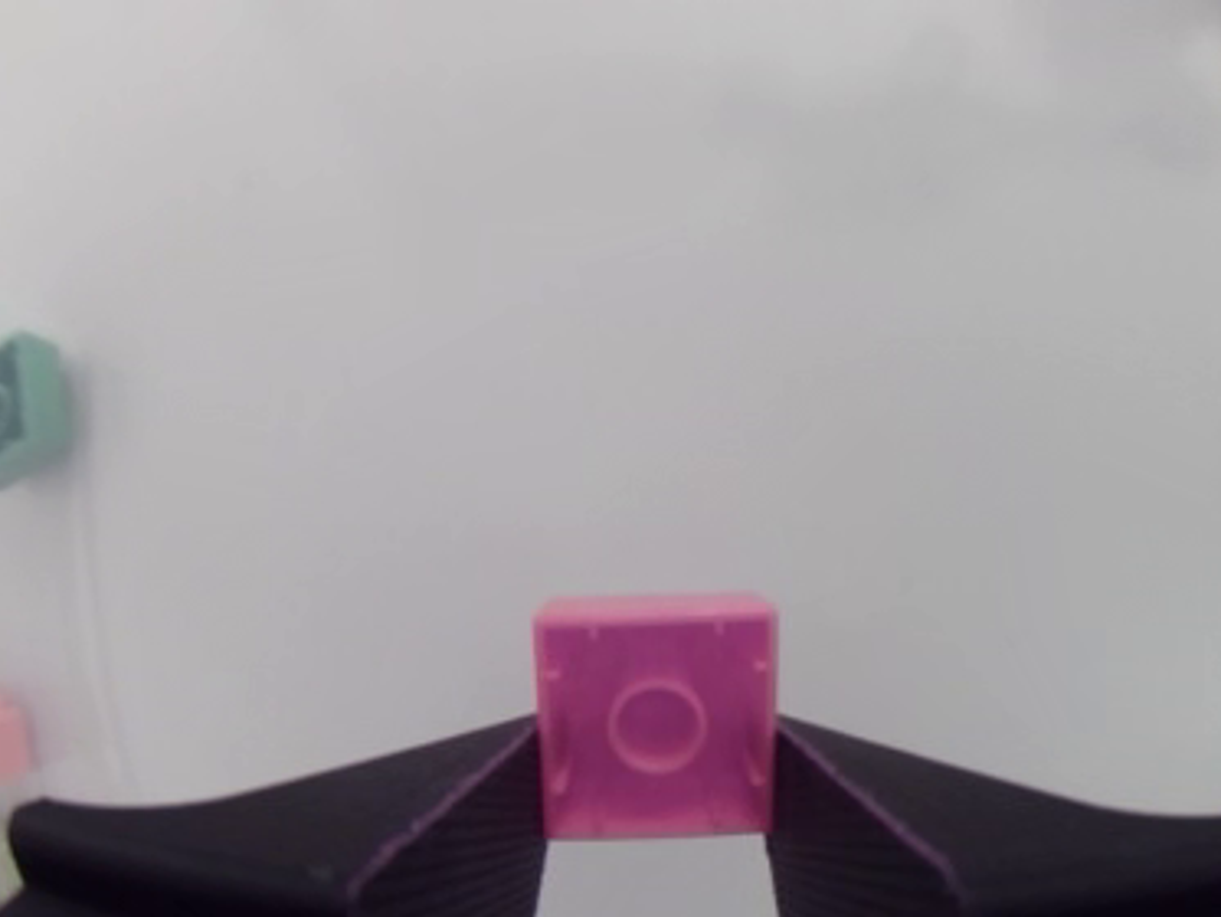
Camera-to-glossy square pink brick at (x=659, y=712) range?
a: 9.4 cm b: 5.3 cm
a: 9.4 cm
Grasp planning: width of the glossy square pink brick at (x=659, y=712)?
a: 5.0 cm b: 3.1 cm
b: 3.1 cm
